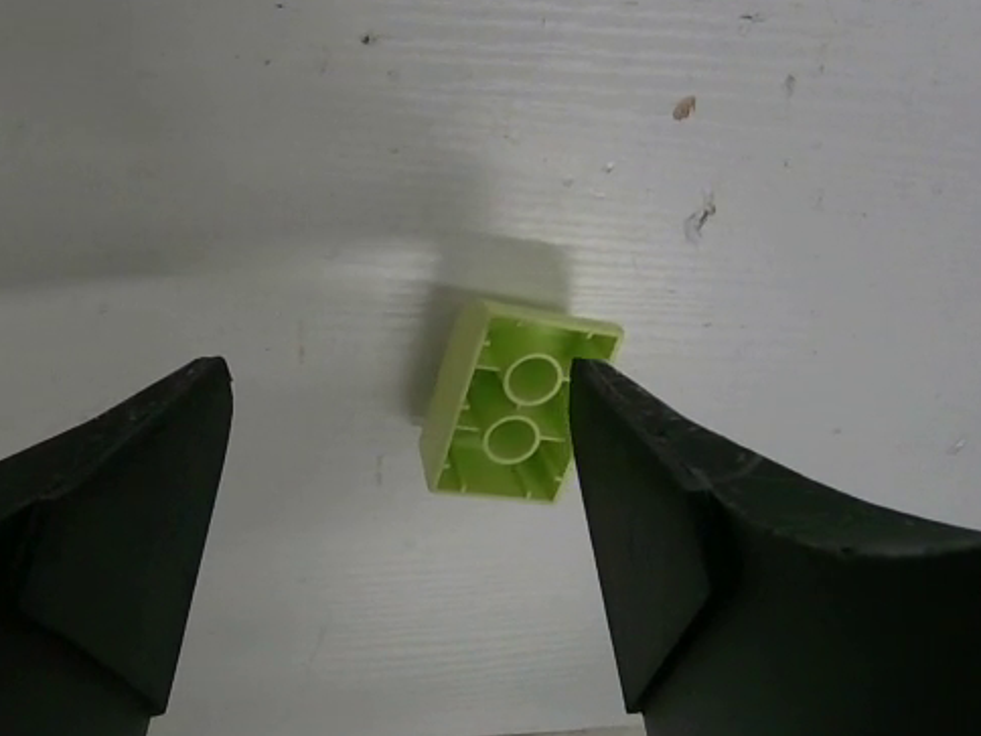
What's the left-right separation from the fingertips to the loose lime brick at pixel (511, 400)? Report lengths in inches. right by 1.0 inches
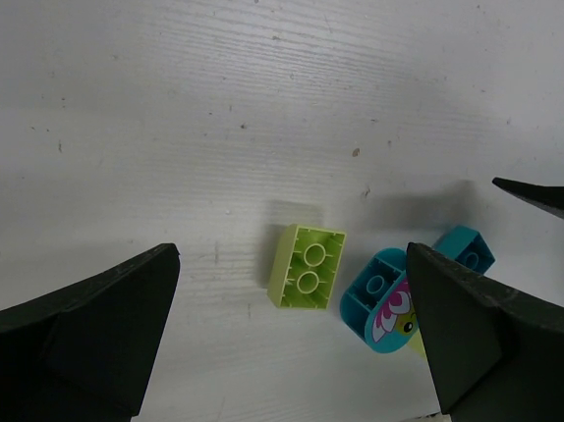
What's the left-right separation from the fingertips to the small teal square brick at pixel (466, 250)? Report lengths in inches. right by 4.6 inches
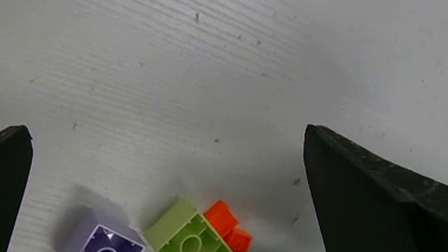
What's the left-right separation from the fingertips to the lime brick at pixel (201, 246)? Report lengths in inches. right by 0.7 inches
